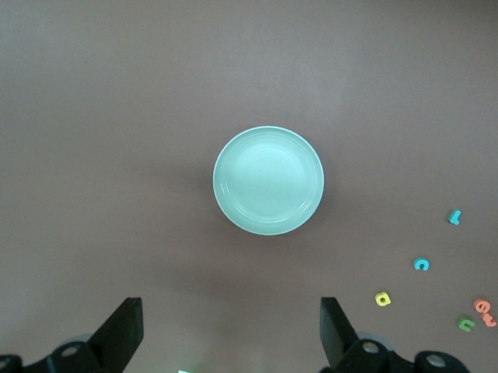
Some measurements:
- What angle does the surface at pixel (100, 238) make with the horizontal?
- 0°.
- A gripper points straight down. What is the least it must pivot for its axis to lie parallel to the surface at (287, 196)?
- 88°.
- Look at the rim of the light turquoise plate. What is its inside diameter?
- 184 millimeters.
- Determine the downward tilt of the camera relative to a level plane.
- 77°.
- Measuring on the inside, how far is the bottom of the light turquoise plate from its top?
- 16 millimeters.
